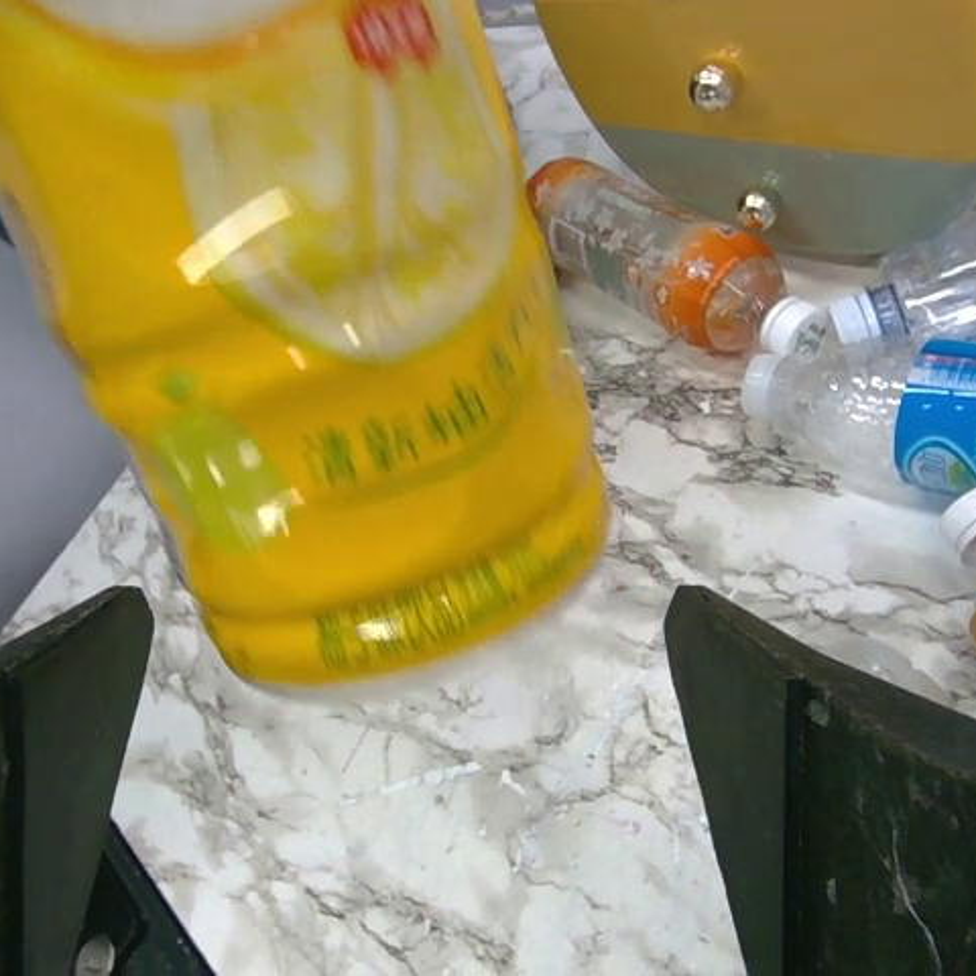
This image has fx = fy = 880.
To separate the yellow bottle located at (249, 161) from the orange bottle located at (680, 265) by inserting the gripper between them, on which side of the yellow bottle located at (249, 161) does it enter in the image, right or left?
right
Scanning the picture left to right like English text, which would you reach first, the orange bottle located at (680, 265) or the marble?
the marble
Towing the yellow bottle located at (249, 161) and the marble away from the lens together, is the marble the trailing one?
no
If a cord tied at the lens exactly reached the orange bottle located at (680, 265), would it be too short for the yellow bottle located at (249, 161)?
no
